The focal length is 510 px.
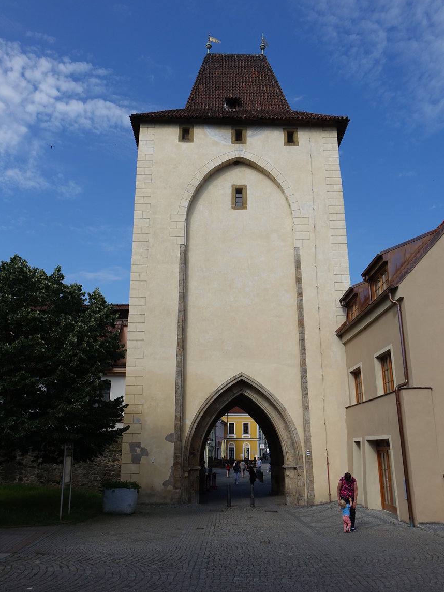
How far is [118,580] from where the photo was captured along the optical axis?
277 inches

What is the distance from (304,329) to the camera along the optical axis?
61.2 feet

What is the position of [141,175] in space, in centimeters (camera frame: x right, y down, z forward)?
(-327, -491, 2058)

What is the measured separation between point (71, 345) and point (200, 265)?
25.0ft

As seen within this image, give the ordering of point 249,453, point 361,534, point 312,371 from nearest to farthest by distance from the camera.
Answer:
point 361,534 < point 312,371 < point 249,453

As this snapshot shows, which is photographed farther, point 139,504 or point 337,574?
point 139,504

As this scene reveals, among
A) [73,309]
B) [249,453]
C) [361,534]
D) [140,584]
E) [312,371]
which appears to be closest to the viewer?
[140,584]

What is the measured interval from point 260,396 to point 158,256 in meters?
6.53

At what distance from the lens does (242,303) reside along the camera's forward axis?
19.2 metres

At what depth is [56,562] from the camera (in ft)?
27.3

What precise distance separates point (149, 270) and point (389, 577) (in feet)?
46.2

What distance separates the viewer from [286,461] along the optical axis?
18010 millimetres

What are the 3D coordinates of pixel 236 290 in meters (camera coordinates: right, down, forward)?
(0.54, -0.21, 19.39)

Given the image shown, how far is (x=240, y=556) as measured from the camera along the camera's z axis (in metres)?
8.79

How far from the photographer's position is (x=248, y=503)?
19071 mm

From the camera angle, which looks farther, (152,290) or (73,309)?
(152,290)

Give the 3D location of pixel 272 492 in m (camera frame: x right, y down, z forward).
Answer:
(2.38, 9.26, 23.90)

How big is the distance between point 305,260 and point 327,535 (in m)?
10.8

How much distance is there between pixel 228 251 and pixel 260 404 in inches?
238

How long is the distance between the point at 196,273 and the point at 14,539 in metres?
11.3

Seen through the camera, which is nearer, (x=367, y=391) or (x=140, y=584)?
(x=140, y=584)

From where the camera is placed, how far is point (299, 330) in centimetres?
1869

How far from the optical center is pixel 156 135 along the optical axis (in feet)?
69.6
